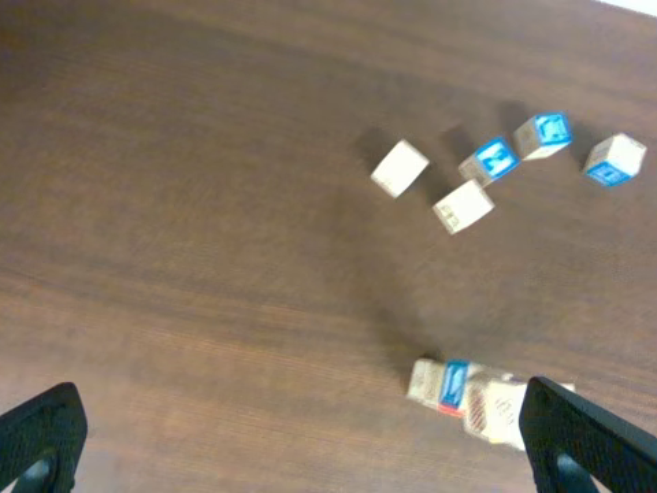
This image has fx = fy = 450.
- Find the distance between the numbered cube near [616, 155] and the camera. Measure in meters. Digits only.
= 0.402
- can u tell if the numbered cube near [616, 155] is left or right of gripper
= right
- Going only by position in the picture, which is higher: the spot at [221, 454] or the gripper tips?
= the gripper tips
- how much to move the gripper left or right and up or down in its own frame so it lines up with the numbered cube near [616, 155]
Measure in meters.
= right by 0.284, then down by 0.029
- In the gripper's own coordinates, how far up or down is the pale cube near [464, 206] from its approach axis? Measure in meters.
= down by 0.060
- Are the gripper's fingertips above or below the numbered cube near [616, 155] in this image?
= below
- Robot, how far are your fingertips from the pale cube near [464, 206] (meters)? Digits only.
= 0.316
